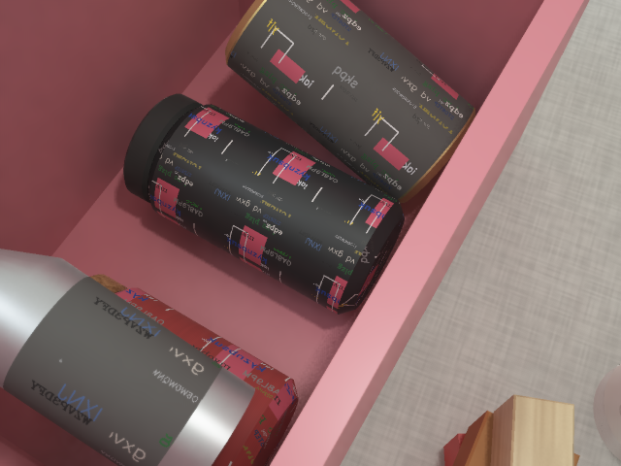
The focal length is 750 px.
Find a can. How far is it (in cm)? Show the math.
Pixel: (351, 89)
Opposite edges: (308, 132), (390, 35)
Size in the image = √((390 - 308)² + (132 - 35)²) = 127 px
Physical size ≈ 6.3 cm
Depth = focal length × physical size / size in the image = 750 × 6.3 / 127 = 37.2 cm
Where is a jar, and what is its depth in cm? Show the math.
Pixel: (263, 201)
Opposite edges: (231, 253), (287, 144)
Size in the image = √((287 - 231)² + (253 - 144)²) = 123 px
Physical size ≈ 6.1 cm
Depth = focal length × physical size / size in the image = 750 × 6.1 / 123 = 37.2 cm
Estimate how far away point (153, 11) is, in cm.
37.8
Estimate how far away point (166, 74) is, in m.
0.421
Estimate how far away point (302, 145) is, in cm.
43.6
